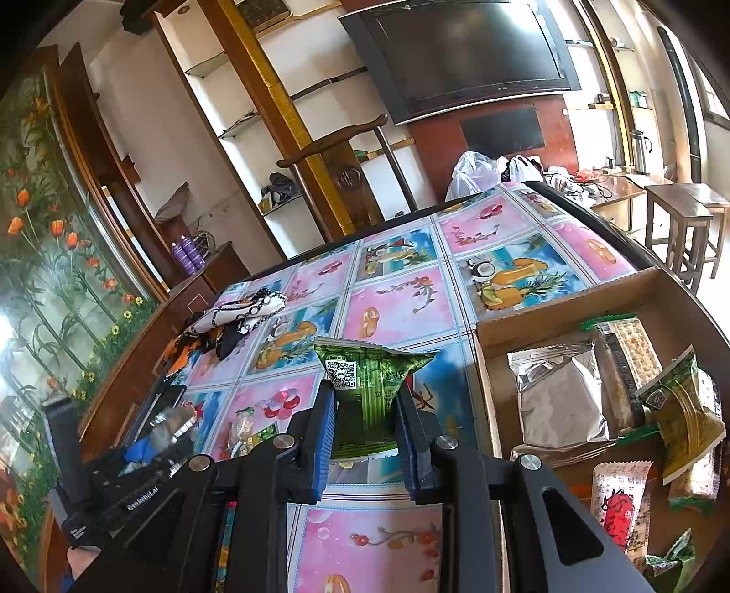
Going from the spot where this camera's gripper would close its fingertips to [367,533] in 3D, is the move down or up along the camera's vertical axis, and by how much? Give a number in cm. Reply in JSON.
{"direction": "down", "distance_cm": 11.3}

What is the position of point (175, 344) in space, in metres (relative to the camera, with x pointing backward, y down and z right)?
(-0.505, 0.062, -0.396)

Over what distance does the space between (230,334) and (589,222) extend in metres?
0.577

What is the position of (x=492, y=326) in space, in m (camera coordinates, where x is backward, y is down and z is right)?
(-0.198, 0.009, 0.102)

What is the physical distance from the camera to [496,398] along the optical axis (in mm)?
182

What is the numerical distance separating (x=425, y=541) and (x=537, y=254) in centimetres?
32.0

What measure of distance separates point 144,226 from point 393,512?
177.1 cm

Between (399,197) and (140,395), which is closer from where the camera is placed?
(140,395)

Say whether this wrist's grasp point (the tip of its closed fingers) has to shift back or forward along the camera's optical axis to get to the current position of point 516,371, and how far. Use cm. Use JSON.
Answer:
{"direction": "forward", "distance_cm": 4.2}

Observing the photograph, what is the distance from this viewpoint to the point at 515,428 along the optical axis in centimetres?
15.7

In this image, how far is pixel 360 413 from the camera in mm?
103

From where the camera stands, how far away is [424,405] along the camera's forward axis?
8.52 inches

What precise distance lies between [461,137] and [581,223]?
127.3 cm

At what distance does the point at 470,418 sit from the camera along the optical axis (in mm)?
189

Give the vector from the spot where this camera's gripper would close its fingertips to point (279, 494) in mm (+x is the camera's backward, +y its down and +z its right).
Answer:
(72, 8, -21)

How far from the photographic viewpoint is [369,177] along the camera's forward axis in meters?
1.399

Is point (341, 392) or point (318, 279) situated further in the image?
point (318, 279)

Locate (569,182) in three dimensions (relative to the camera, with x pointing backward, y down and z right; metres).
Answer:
(-1.061, -0.707, 1.114)

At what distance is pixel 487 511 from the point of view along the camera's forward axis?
0.153ft

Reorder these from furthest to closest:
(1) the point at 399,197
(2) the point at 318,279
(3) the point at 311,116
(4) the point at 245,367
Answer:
1. (1) the point at 399,197
2. (3) the point at 311,116
3. (2) the point at 318,279
4. (4) the point at 245,367

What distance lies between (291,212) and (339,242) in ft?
3.283

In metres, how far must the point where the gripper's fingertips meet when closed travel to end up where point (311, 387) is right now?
0.169

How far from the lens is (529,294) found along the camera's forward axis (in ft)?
0.829

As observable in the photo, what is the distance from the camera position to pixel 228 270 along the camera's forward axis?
5.189 ft

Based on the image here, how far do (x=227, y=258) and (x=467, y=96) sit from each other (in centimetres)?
166.3

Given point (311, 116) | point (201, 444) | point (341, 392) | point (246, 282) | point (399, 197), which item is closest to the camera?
point (341, 392)

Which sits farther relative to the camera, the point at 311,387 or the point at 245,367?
the point at 245,367
